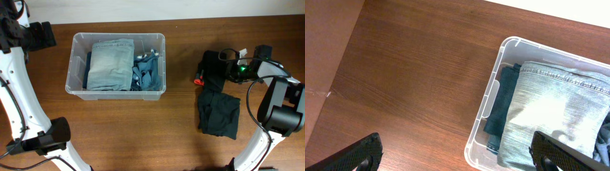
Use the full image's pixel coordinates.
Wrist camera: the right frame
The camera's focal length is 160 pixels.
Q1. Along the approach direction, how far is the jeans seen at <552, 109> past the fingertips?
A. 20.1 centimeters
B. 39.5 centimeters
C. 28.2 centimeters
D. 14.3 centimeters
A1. A

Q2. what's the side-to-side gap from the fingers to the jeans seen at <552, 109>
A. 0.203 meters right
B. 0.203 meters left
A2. A

